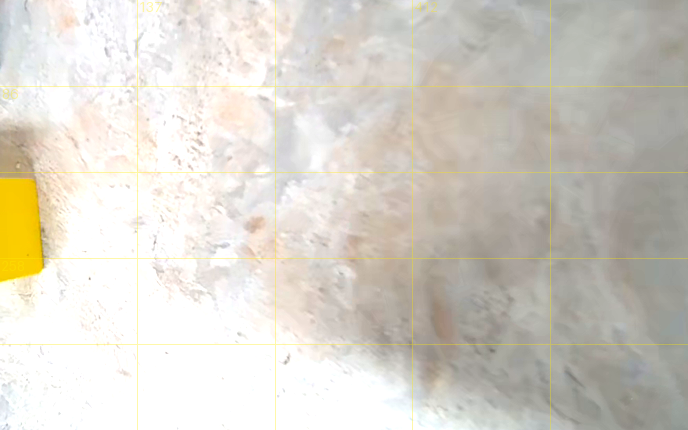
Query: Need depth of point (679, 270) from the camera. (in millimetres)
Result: It's about 130 mm away.
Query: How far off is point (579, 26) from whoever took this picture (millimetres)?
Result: Maybe 130 mm.
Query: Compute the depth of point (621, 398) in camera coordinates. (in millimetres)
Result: It's roughly 133 mm from the lens.
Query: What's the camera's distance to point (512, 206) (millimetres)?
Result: I'd estimate 134 mm.
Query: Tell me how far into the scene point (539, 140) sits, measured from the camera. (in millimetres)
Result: 132 mm from the camera.
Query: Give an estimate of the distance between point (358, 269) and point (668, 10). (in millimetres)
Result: 76 mm or so.
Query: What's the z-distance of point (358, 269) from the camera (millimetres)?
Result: 140 mm, roughly.
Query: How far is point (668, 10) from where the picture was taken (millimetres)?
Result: Its depth is about 127 mm.
